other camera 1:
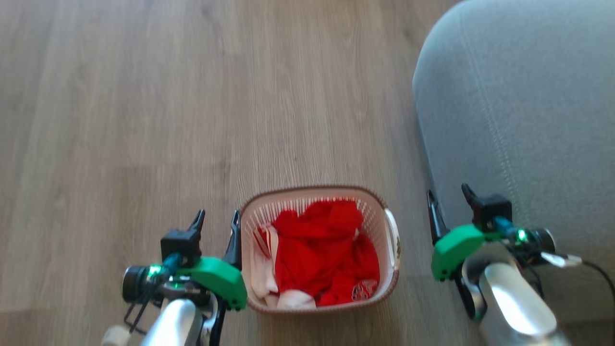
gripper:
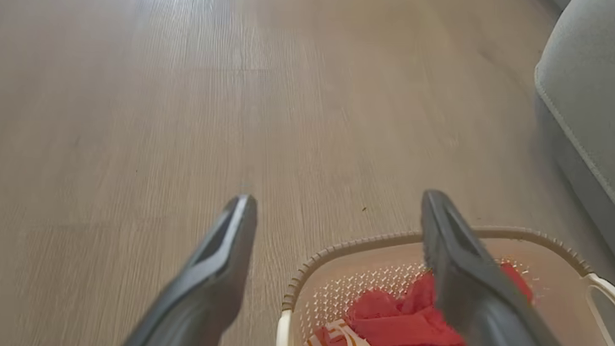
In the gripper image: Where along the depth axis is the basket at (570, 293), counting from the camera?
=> ~38.5 centimeters
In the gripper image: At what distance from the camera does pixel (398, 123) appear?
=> ~71.0 centimeters
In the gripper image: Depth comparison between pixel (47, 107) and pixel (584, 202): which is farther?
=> pixel (47, 107)
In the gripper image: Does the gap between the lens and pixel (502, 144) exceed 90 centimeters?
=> nope
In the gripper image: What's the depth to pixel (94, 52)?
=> ~82.6 centimeters
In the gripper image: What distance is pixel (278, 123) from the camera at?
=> ~71.1 centimeters
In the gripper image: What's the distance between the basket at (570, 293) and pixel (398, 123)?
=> ~39.7 centimeters
